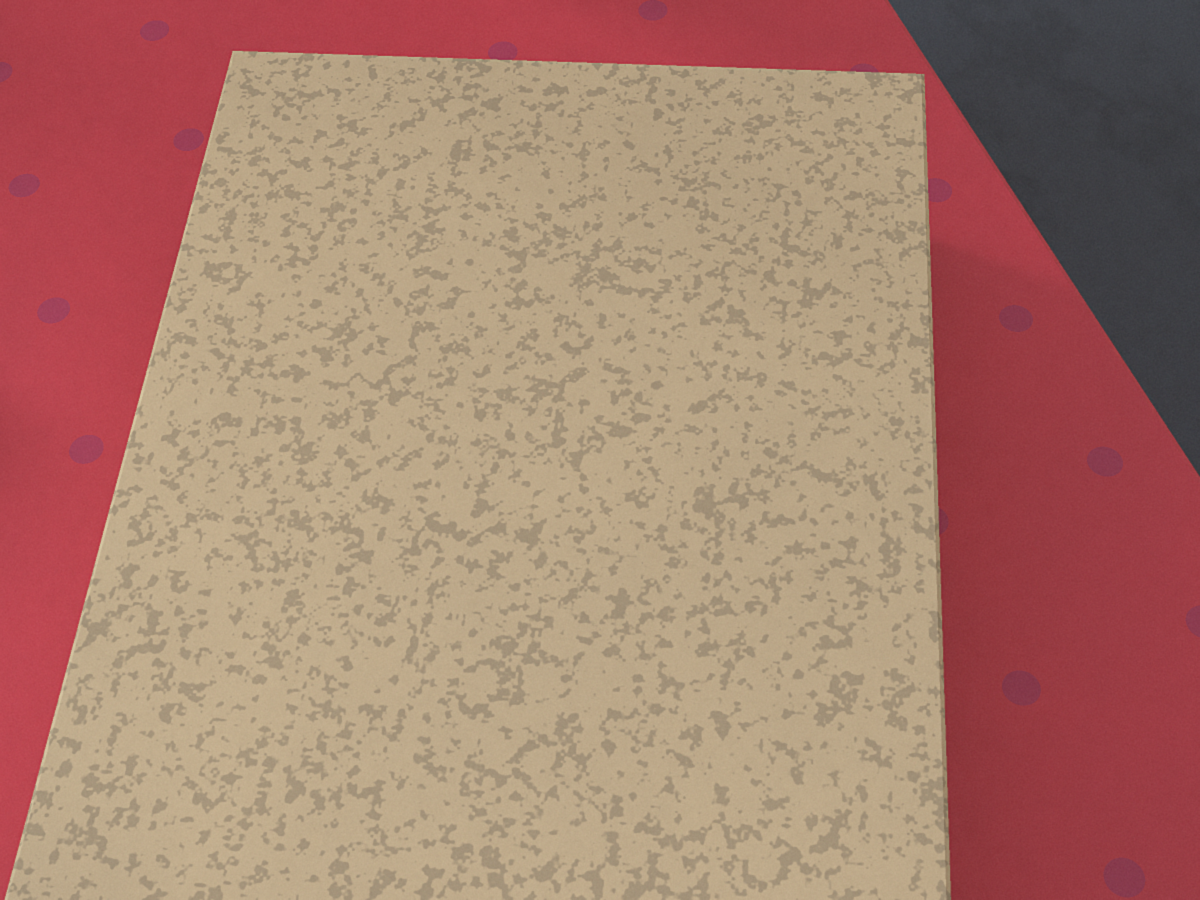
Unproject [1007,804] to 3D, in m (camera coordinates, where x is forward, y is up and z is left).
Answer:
(0.325, -0.067, -0.077)

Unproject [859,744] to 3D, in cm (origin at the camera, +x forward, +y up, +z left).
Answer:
(27.9, -4.8, -4.2)

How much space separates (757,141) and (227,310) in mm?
111

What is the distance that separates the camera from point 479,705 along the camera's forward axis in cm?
28.5

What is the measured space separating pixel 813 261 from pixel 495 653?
0.10 meters

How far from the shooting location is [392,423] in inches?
12.45

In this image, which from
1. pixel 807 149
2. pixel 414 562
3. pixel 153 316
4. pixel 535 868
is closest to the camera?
pixel 535 868

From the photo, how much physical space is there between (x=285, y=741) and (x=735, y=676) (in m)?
0.07

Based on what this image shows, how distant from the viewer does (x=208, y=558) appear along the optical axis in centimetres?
30.2

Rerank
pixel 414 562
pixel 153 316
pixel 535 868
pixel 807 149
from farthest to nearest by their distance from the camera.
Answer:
1. pixel 153 316
2. pixel 807 149
3. pixel 414 562
4. pixel 535 868

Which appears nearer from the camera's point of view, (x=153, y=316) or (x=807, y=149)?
(x=807, y=149)

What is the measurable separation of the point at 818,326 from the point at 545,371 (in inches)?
2.05

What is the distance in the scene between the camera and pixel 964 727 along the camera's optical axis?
1.096 feet

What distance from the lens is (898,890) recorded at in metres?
0.27

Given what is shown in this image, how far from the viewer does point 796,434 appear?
0.31 metres

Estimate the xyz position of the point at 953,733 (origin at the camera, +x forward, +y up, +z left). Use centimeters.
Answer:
(33.3, -5.5, -6.8)

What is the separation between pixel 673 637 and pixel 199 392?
101 millimetres

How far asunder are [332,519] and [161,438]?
0.04 m

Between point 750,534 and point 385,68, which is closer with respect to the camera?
point 750,534

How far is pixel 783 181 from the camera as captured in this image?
34.5 cm

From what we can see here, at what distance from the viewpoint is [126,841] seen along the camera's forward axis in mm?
274

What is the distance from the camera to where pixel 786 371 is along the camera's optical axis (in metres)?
0.32

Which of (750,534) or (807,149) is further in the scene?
(807,149)
